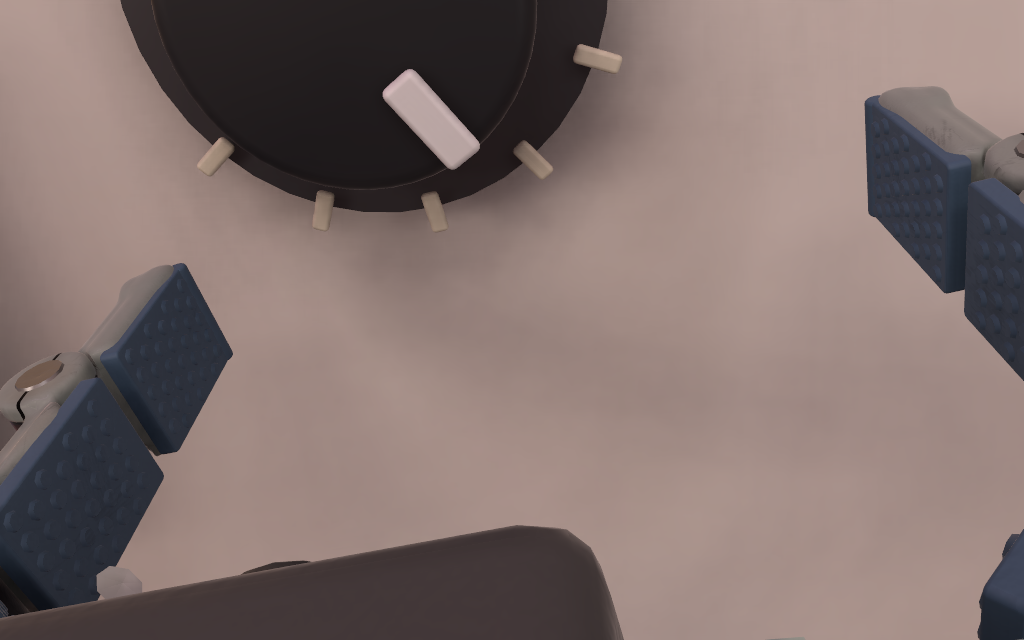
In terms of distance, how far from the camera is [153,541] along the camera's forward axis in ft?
0.92

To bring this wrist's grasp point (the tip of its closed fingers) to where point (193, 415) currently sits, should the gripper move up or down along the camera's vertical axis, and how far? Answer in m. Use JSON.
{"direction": "down", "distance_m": 0.036}

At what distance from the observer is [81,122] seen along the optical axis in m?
0.20

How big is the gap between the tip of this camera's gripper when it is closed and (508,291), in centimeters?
5.5

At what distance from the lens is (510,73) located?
154 millimetres

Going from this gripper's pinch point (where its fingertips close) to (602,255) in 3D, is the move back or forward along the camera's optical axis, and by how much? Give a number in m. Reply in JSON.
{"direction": "forward", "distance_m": 0.048}

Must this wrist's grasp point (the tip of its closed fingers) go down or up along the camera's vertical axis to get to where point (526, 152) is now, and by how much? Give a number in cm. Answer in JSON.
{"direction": "up", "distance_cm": 2.0}

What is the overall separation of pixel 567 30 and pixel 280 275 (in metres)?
0.10

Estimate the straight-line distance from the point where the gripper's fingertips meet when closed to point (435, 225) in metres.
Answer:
0.03

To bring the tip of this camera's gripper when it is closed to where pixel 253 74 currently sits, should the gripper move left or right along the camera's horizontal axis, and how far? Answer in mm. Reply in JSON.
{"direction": "left", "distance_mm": 50}

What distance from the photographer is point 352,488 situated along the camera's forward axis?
26.6cm

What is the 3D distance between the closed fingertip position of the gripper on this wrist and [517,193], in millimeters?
42

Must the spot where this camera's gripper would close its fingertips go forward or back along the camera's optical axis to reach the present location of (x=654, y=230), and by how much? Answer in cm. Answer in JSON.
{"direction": "forward", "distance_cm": 4.4}

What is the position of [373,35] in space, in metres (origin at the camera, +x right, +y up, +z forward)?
(-0.025, 0.051, 0.150)

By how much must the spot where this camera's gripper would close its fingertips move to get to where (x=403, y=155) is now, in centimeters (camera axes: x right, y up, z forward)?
(-2.3, 1.5, -0.9)

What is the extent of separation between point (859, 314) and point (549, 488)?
4.20 inches

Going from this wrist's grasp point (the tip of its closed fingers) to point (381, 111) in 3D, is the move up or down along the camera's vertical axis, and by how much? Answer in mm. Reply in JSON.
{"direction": "up", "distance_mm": 22}

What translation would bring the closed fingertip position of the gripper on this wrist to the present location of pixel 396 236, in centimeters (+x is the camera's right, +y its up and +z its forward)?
(-3.2, 0.5, 4.6)

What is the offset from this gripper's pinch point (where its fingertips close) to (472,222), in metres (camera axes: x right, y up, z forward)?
(-0.012, 0.008, 0.043)

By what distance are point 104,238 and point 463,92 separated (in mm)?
118
